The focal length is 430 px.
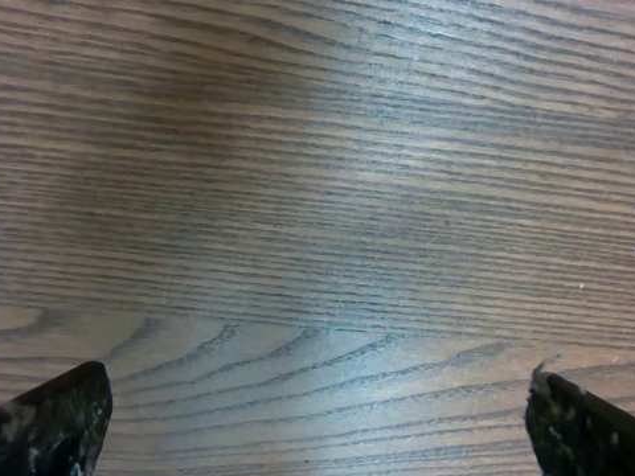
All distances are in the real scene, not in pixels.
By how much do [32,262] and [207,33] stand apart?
0.103 metres

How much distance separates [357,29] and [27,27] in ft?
0.333

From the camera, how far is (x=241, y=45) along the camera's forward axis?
0.135 meters

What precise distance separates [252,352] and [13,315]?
9.1 centimetres

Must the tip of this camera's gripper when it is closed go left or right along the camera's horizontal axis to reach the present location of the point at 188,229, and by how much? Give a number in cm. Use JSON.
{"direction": "left", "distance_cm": 4.7}

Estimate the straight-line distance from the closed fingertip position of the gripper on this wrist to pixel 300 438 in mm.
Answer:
108

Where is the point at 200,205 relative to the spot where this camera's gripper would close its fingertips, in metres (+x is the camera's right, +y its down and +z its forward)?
(-0.042, -0.045, 0.057)

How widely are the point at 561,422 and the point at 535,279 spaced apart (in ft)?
0.309

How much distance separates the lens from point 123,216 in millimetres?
153

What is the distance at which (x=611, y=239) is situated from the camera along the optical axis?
16.1cm

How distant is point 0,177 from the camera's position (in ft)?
0.482

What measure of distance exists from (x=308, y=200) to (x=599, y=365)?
0.144 meters

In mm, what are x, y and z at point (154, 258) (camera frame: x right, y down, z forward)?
(-60, 8, 158)

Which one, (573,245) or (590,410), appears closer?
(590,410)

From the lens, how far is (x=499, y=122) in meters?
0.145

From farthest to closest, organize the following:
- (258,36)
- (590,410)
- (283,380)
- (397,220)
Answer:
(283,380) > (397,220) > (258,36) > (590,410)

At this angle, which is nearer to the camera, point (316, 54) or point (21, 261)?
point (316, 54)

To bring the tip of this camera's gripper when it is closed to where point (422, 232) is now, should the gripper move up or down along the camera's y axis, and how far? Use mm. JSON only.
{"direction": "up", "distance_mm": 36}

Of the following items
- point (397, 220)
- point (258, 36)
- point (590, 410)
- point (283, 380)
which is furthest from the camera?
point (283, 380)

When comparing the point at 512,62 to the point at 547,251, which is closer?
the point at 512,62

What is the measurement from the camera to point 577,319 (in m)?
0.172

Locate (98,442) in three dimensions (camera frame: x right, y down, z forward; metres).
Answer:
(-0.047, 0.044, 0.092)

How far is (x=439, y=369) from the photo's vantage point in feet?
0.586

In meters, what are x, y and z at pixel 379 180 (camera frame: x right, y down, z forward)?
(0.022, -0.020, 0.151)

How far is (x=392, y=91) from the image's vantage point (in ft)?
0.462

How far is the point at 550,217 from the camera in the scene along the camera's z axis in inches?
6.19

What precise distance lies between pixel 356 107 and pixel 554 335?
0.124 meters
